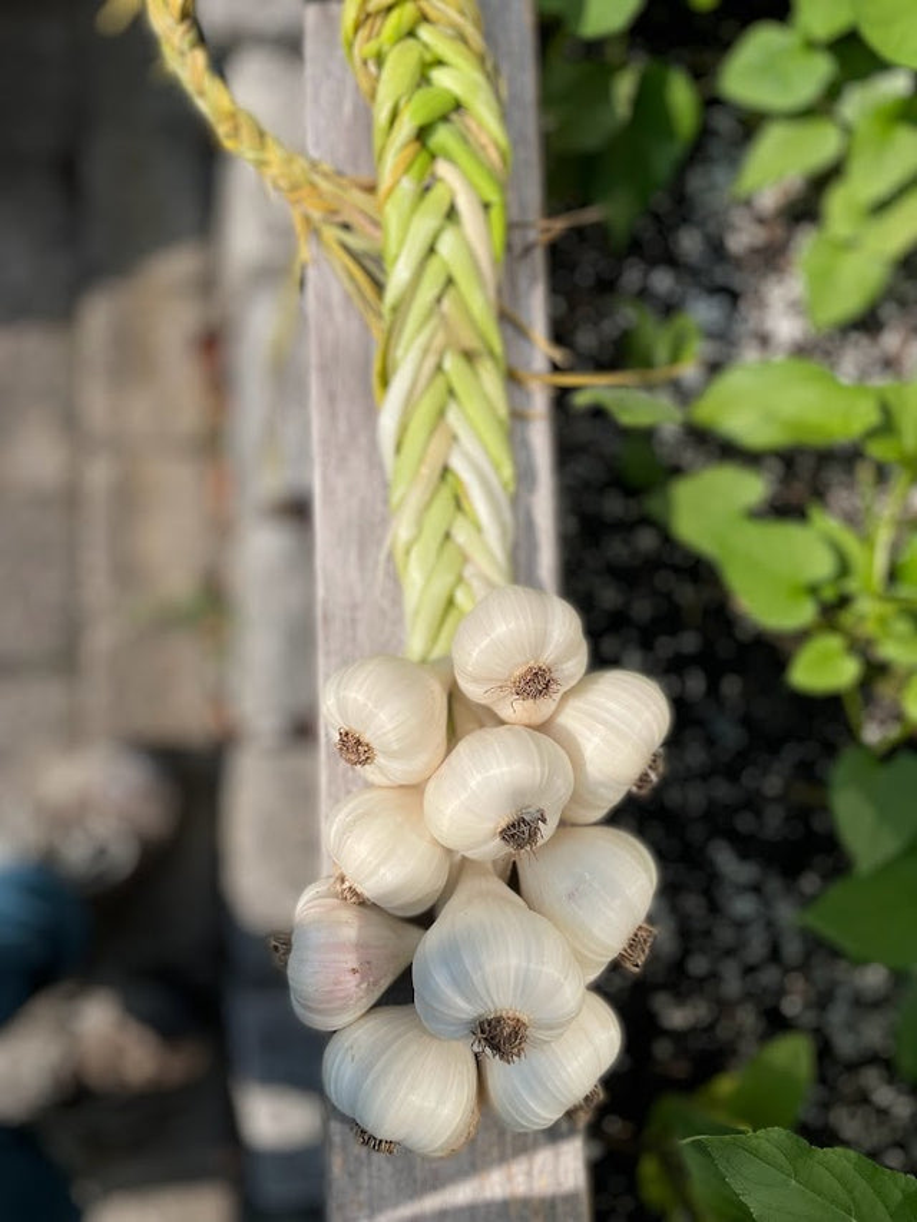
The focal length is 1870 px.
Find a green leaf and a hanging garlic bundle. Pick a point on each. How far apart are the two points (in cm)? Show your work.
Green leaf: pixel (785, 406), depth ≈ 90.6 cm
Hanging garlic bundle: pixel (466, 870), depth ≈ 65.1 cm
Difference in the image plane ≈ 24.5 cm
Depth difference = 90.6 - 65.1 = 25.5 cm
Straight-line distance = sqrt(difference in the image plane^2 + depth difference^2) = sqrt(24.5^2 + 25.5^2) = 35.4 cm
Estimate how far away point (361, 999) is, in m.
0.634
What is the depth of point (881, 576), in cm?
93.7
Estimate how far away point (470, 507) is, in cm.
69.4
